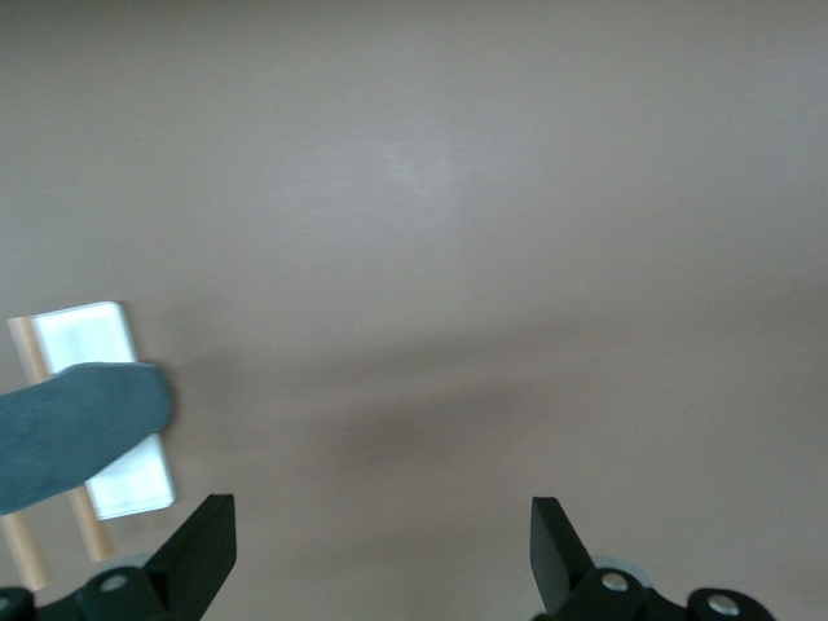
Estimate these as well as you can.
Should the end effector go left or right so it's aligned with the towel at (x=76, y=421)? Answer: Pretty sure it's left.
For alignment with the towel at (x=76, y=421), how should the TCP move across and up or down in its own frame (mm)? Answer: You'd move 284mm to the left and 51mm down.
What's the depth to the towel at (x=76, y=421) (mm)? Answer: Roughly 428mm from the viewpoint.
